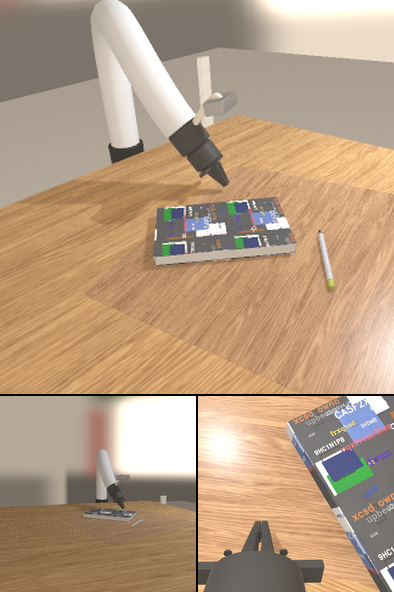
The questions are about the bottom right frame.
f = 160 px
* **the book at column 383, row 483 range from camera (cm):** 17.0
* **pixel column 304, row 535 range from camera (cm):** 16.7
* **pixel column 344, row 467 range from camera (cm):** 16.7
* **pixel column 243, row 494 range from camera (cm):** 16.5
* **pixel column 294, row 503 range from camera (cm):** 17.1
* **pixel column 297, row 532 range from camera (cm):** 16.7
